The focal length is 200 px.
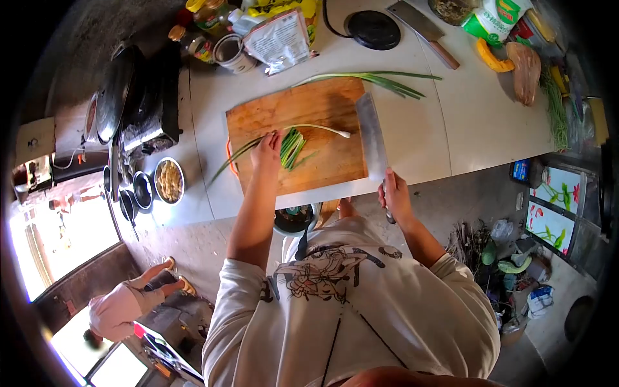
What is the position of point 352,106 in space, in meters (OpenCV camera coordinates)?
(0.103, -0.217, 0.480)

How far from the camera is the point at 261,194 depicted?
0.375 metres

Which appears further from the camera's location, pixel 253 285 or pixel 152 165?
pixel 152 165

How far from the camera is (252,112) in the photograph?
502mm

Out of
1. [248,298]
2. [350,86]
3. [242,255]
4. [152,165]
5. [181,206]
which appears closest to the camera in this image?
[248,298]

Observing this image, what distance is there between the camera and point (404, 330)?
0.157m

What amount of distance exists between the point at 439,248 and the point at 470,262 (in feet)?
4.513

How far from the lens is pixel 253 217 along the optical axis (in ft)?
1.169

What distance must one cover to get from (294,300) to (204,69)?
707mm

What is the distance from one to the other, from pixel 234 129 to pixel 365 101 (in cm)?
36.4

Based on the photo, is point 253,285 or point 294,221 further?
point 294,221

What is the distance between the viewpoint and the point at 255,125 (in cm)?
51.2

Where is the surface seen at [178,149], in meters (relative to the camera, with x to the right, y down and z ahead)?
(-0.467, -0.137, 0.559)

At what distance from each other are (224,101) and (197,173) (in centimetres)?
25.0

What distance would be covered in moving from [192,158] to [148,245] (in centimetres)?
202.7

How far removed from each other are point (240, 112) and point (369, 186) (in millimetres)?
420

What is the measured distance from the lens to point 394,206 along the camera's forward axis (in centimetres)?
38.4

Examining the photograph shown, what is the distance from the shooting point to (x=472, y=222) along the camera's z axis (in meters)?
1.239

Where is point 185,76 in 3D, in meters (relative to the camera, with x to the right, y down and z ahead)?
(-0.466, -0.410, 0.519)

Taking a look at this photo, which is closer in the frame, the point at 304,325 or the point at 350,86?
the point at 304,325

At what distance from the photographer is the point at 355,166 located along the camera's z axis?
515mm

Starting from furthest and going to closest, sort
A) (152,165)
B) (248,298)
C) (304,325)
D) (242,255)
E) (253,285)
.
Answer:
(152,165) > (242,255) > (253,285) > (248,298) > (304,325)

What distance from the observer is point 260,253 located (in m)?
0.344
